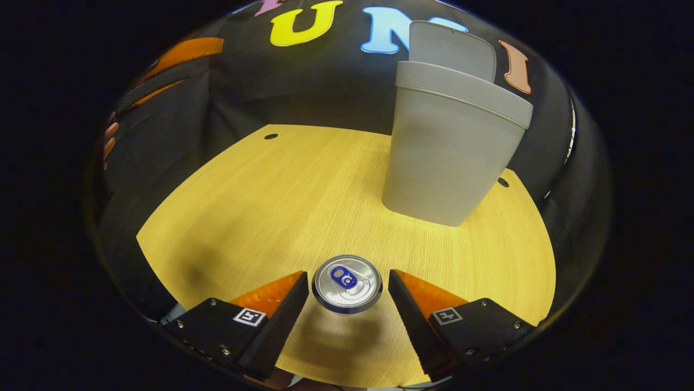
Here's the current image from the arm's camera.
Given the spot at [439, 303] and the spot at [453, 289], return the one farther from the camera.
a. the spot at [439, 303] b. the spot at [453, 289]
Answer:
b
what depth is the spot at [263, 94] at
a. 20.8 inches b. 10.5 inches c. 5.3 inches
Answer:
a
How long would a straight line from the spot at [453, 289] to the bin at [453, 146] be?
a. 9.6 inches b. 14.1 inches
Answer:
a
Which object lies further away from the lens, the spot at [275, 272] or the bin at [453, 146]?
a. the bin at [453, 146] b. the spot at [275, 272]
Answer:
b
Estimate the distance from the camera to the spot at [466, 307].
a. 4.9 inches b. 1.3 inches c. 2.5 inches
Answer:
c
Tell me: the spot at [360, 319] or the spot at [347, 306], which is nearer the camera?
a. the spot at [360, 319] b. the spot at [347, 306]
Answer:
b
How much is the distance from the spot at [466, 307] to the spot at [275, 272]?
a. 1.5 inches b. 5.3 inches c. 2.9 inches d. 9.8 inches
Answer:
d
